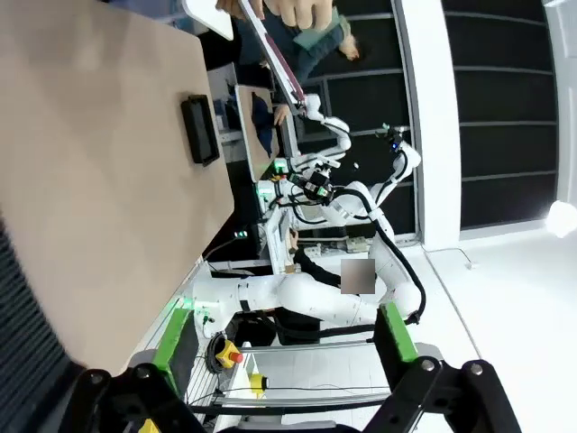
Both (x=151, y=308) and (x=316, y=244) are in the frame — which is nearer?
(x=151, y=308)

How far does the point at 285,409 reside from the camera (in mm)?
711

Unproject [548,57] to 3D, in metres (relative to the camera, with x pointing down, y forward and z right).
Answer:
(-2.625, 3.519, 4.167)

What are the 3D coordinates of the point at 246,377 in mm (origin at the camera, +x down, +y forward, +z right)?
(649, 1249, -173)

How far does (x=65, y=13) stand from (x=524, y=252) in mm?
5442

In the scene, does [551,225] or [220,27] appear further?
[551,225]

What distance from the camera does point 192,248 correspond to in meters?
0.759

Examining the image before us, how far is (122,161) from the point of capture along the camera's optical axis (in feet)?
1.675

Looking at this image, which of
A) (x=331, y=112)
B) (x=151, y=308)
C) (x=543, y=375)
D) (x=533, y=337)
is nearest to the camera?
(x=151, y=308)

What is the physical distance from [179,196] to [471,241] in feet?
16.787

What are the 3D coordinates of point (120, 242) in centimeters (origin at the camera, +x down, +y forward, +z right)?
(3.4, 48.8, -27.6)

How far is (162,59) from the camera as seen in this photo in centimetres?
66.3

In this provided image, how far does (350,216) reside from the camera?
1.152 metres

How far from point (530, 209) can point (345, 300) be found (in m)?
5.457

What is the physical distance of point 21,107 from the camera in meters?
0.284

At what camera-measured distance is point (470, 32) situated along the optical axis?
142.18 inches

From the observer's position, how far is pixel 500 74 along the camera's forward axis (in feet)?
12.462

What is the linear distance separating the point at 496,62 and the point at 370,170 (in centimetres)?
265.1

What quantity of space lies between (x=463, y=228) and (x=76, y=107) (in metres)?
5.478

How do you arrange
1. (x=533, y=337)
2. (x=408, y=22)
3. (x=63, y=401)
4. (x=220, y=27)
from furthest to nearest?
(x=408, y=22), (x=533, y=337), (x=220, y=27), (x=63, y=401)

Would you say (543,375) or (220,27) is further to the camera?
(543,375)

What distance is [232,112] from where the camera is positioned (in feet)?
6.939

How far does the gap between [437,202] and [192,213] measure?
4491 mm
